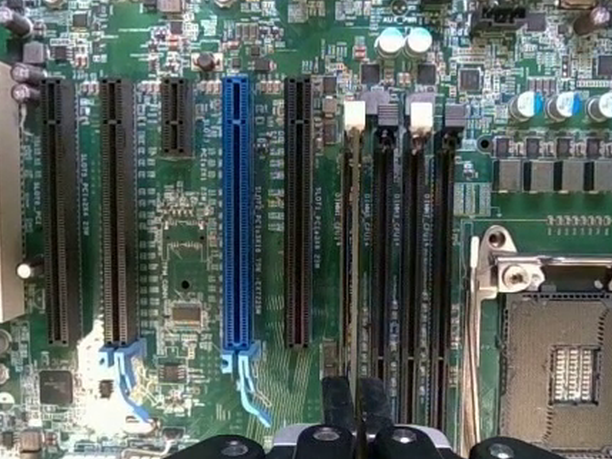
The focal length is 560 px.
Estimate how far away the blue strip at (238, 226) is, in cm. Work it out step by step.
Real span ~ 9.0 cm
Opposite edges: (238, 74), (238, 352)
Span in pixels = 352 - 74 = 278 px
Distance = focal length * real span / span in pixels = 560 * 9.0 / 278 = 18.1 cm
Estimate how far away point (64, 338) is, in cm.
18.6
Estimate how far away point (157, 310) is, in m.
0.195
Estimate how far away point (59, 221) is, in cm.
18.3
